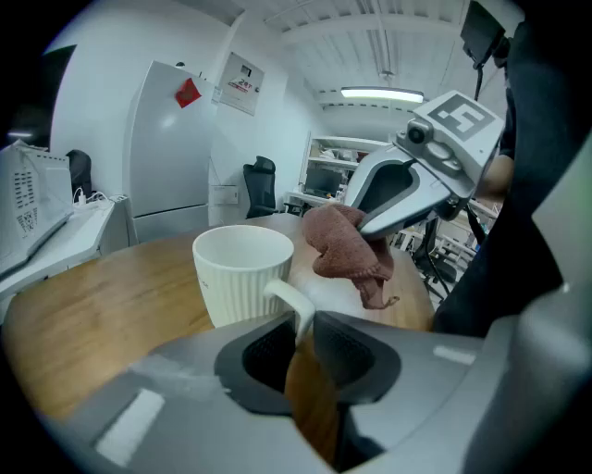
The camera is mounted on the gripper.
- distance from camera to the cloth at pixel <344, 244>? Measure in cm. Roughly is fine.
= 10
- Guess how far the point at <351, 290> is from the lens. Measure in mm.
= 236
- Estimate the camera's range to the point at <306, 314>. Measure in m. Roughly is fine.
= 0.10
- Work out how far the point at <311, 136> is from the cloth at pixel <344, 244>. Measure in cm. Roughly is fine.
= 269
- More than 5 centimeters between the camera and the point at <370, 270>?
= yes
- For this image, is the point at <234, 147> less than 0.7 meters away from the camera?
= no
